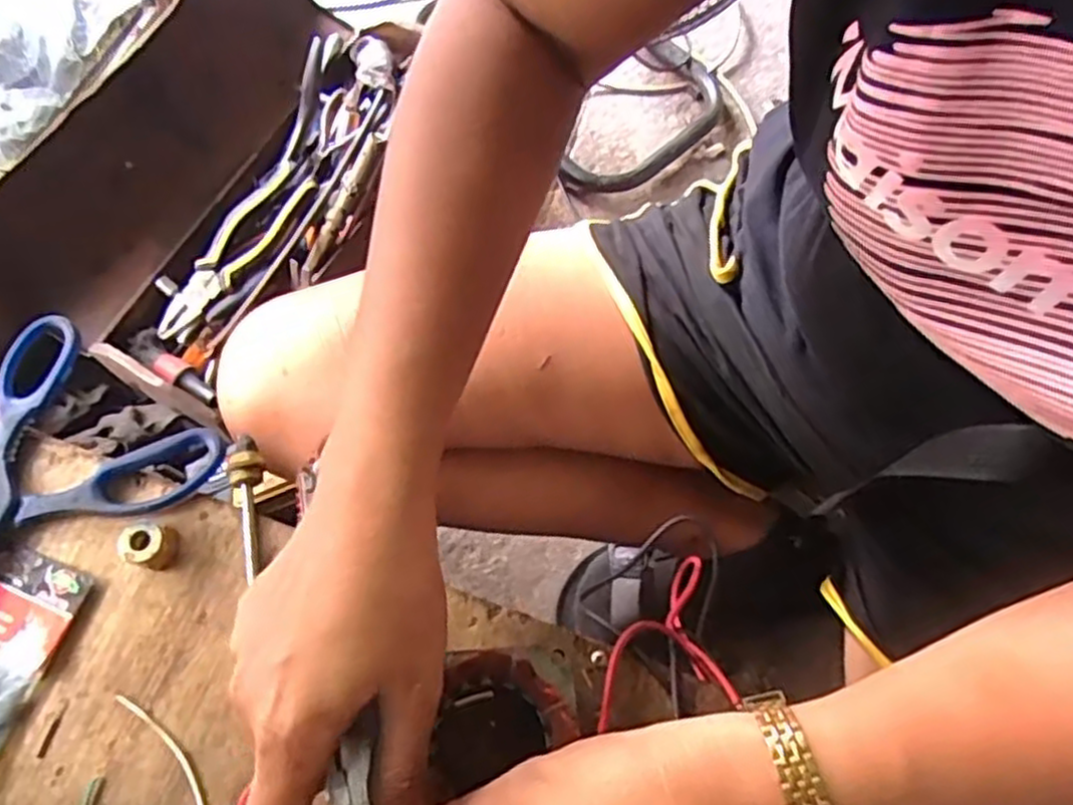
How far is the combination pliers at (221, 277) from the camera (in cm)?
69.5
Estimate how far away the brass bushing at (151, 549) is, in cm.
37.7
